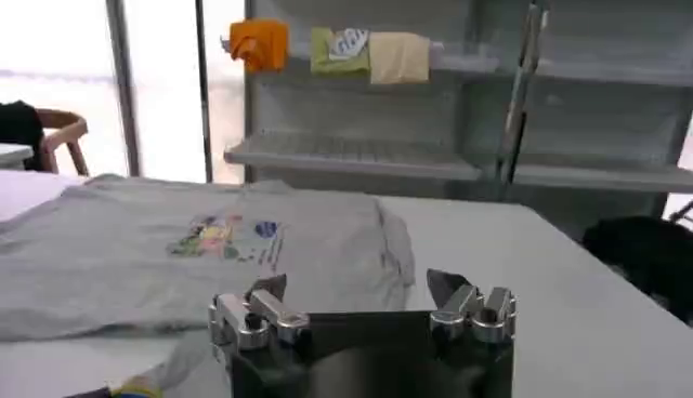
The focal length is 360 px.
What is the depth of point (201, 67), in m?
1.062
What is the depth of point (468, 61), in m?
1.165
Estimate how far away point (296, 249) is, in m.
0.495
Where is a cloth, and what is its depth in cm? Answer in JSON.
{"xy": [397, 50], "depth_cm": 113.5}
